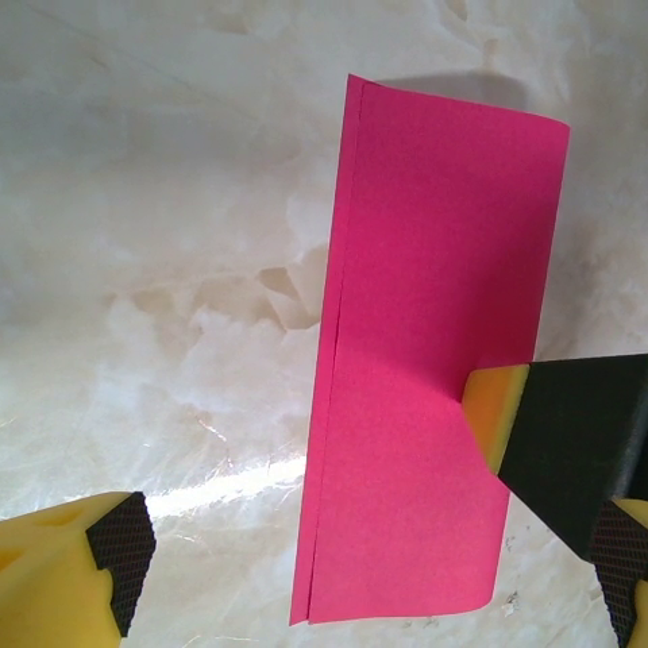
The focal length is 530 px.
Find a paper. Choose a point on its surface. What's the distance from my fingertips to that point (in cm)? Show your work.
Where the fingertips would meet: pixel (373, 522), depth ≈ 9.4 cm
Paper: pixel (448, 185), depth ≈ 19.8 cm
Forward = object depth − fingertip depth = 19.8 − 9.4 = 10.4 cm
Right of the fingertips ≈ 2.9 cm
Down from the fingertips ≈ -8.7 cm
Straight-line distance = √(forward² + right² + down²) = √(10.4² + 2.9² + (-8.7)²) = 13.9 cm
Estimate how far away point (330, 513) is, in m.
0.193
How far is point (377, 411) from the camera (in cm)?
19.7
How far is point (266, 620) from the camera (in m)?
0.185
